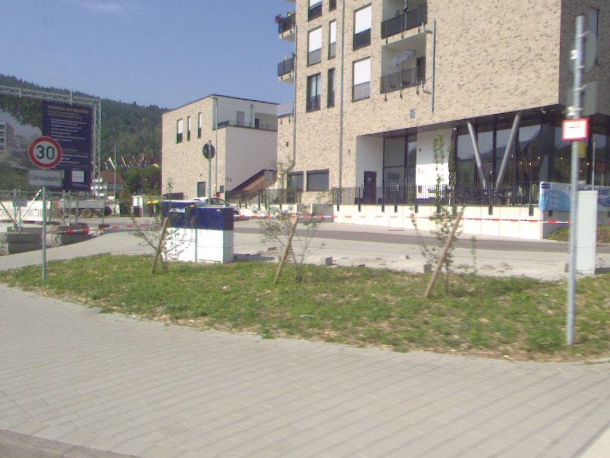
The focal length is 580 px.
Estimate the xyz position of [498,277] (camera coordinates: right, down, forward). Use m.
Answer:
(3.41, 0.81, 9.81)

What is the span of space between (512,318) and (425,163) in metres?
27.6

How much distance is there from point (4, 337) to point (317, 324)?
3.43 m

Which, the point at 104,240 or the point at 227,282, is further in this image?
the point at 104,240

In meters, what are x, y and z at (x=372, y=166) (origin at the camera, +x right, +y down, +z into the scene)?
(4.43, -3.87, 36.74)

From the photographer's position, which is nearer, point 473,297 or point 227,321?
point 227,321

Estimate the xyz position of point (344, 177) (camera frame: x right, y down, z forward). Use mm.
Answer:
(2628, -3236, 37292)

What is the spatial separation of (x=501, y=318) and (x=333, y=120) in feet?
107

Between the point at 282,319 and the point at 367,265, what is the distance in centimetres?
494

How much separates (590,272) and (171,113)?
61867 mm

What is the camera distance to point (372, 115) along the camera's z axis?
34.6m

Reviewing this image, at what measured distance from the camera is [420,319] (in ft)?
21.7

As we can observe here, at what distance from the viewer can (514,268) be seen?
1076 cm

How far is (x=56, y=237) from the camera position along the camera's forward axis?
72.0ft

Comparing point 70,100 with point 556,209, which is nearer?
point 556,209

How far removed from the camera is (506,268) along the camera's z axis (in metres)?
10.8

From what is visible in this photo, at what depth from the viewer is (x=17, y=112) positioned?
21.0 metres

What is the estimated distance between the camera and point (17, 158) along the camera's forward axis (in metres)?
21.0

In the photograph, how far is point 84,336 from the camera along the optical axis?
6.67 m

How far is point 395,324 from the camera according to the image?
6490mm

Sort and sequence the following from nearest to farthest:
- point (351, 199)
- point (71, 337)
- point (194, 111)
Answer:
point (71, 337)
point (351, 199)
point (194, 111)

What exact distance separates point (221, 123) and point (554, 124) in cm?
3665

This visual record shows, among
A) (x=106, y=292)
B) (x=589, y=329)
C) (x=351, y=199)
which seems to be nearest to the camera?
(x=589, y=329)
